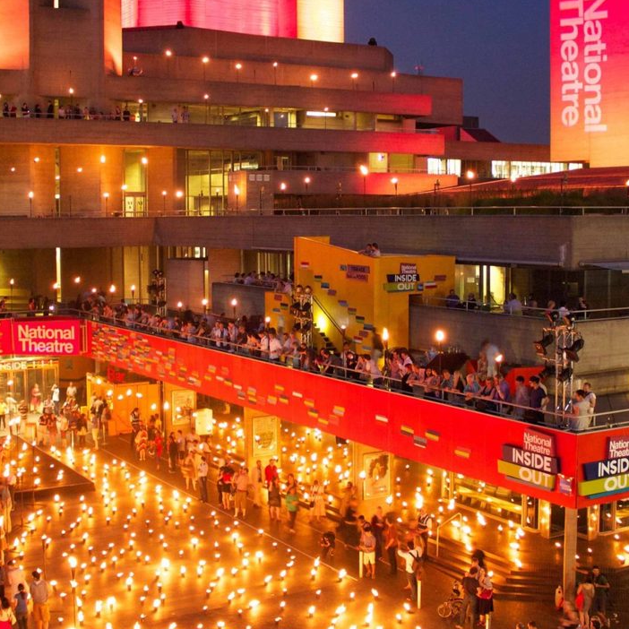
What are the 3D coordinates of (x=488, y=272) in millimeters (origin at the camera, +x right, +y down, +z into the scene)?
(4881, -1172, 27341)

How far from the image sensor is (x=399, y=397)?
68.1 ft

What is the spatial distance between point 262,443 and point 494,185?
15.1 meters

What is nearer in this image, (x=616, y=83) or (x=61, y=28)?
(x=616, y=83)

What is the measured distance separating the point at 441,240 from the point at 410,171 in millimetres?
24875

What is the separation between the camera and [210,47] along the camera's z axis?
176 feet

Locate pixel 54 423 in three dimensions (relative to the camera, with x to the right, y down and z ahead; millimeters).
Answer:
(-8634, 3613, 32017)

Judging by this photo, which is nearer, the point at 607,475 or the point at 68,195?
the point at 607,475

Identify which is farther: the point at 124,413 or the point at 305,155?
the point at 305,155

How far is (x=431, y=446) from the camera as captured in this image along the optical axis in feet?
65.7

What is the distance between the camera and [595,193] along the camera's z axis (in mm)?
28533

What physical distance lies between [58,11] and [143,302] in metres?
15.5

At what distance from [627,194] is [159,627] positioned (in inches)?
737

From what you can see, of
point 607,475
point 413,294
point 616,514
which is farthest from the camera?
point 413,294

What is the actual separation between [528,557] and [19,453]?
56.1 feet

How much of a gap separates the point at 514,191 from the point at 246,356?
10.3 m

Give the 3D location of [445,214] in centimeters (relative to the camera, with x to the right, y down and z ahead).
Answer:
(395, -301, 2923)

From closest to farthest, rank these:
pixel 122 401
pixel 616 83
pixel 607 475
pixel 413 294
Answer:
pixel 607 475 < pixel 413 294 < pixel 122 401 < pixel 616 83

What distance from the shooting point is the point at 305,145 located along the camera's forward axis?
52.3m

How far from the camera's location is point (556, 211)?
26830mm

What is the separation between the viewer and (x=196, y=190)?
5141 centimetres

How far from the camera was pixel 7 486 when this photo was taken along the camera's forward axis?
77.6 ft

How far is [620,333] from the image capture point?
23.3m
